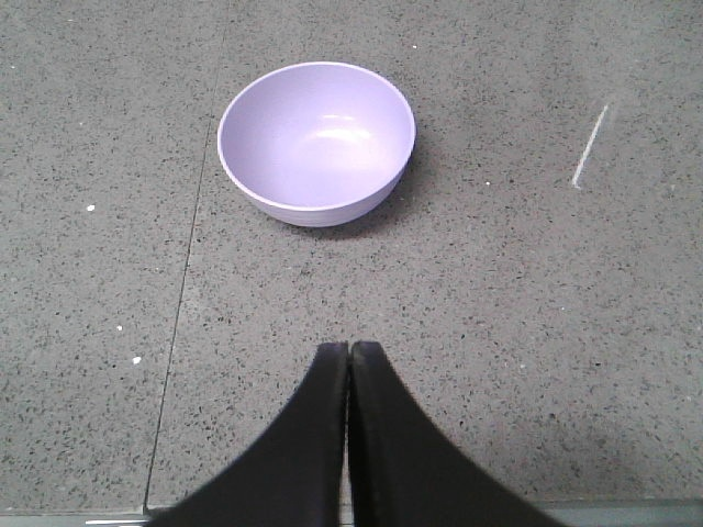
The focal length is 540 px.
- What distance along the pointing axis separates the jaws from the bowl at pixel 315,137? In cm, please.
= 31.9
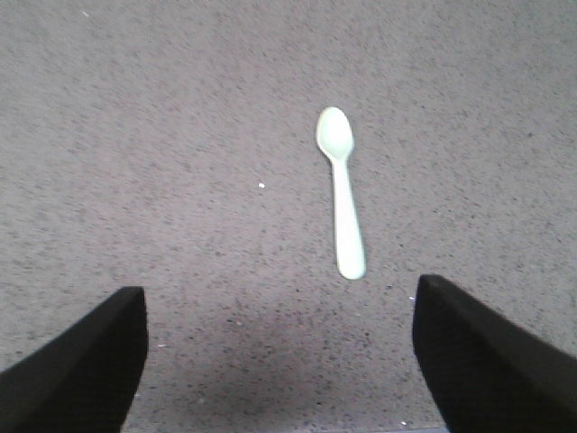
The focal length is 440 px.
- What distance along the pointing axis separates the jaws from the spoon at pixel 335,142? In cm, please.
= 27.9
